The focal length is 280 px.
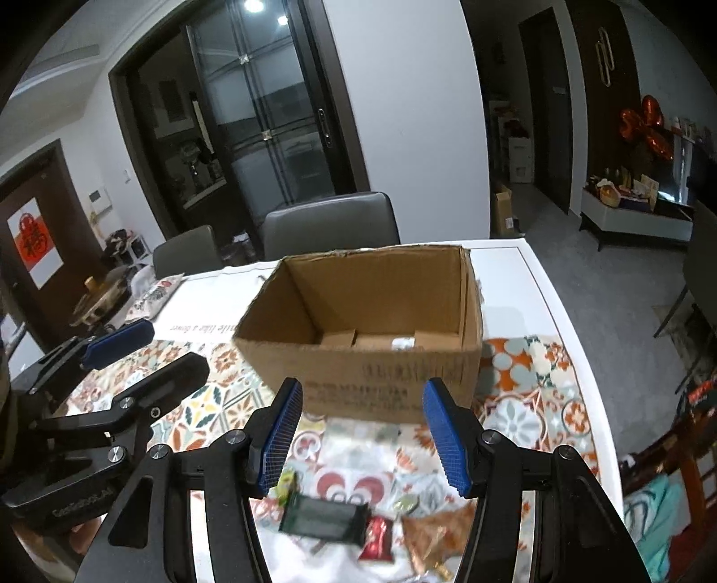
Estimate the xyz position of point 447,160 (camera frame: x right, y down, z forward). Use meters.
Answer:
(0.399, -0.694, 1.119)

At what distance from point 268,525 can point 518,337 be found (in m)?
0.416

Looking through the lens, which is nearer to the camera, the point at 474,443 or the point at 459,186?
the point at 474,443

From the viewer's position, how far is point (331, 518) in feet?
0.705

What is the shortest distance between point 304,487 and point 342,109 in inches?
53.01

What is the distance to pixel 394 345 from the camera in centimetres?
38.9

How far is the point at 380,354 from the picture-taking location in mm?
208

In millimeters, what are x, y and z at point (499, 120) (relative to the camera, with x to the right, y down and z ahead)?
(1718, -2363, 2563)

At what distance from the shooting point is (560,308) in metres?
0.373

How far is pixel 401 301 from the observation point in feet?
1.181

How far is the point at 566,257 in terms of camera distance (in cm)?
156.5

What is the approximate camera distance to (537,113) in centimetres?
201.3

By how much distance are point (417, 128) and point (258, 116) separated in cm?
85.6

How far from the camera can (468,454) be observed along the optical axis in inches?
2.91

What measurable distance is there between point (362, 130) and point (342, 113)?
127mm

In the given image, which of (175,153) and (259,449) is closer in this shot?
(259,449)

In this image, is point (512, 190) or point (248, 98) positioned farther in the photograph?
point (512, 190)
